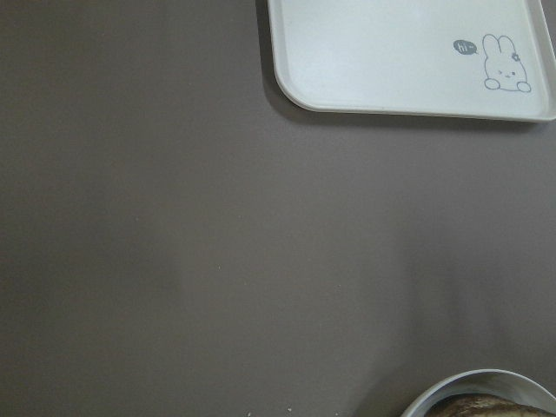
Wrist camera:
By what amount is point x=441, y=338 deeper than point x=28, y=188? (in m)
approx. 0.064m

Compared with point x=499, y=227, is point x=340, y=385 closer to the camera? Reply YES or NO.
YES

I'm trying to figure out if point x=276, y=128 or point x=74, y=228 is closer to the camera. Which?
point x=74, y=228

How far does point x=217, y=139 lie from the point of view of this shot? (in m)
approx. 0.305m

